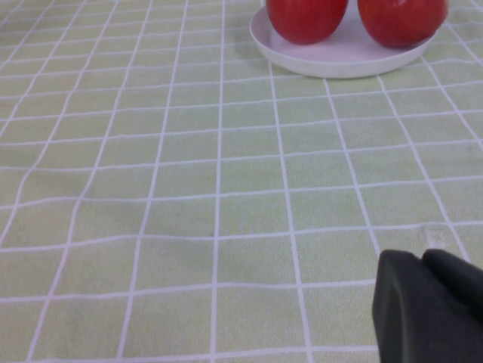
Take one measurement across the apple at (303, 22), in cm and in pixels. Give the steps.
Physical size ≈ 7.2 cm
Edges: (271, 22), (340, 22)
Apparent size = 340 - 271 = 69 px
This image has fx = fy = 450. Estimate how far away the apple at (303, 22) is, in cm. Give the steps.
Distance = focal length × physical size / apparent size = 450 × 7.2 / 69 = 47.0 cm
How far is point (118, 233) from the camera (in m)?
0.330
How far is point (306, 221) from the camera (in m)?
0.317
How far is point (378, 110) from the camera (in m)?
0.407
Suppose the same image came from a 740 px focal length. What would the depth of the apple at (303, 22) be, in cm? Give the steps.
Distance = focal length × physical size / apparent size = 740 × 7.2 / 69 = 77.2 cm
